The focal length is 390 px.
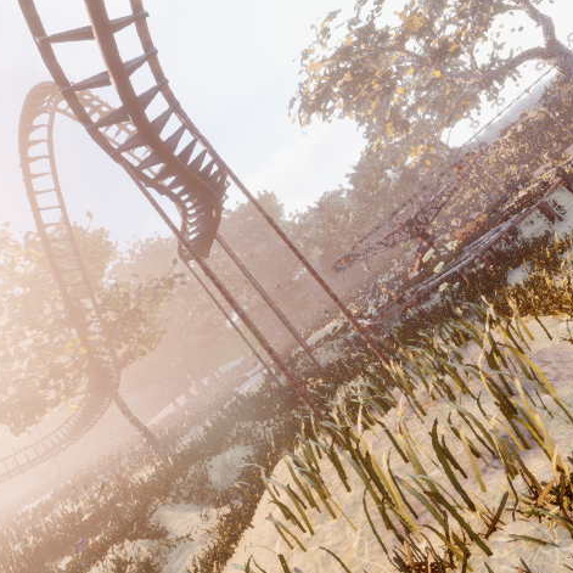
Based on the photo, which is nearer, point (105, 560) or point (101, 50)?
point (101, 50)

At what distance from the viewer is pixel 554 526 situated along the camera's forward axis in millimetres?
3472

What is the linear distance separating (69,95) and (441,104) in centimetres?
6503

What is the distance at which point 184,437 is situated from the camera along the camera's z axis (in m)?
34.6

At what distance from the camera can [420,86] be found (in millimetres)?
63840

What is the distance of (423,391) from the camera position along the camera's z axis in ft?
27.8

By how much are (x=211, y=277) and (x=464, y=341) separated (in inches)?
274

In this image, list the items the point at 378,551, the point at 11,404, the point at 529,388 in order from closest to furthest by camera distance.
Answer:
the point at 378,551 < the point at 529,388 < the point at 11,404

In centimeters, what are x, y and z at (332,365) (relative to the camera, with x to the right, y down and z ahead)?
(225, 400, 2046)

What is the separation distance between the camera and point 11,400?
2332cm

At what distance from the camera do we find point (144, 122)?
866 cm

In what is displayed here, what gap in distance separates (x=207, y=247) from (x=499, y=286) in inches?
479

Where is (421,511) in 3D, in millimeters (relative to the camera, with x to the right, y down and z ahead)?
(1698, 2876, 5305)

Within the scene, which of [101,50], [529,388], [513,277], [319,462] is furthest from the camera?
[513,277]

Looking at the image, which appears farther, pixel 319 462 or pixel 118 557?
pixel 118 557

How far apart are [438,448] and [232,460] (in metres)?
12.8

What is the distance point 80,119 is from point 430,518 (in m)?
10.1

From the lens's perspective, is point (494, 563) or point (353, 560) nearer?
point (494, 563)

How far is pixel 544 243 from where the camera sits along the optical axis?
536 inches

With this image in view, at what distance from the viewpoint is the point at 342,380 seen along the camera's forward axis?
54.3ft

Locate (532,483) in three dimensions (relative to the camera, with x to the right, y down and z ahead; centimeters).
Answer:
(217, 175, 376)

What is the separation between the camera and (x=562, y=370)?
22.0ft

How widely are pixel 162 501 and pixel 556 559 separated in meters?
14.2
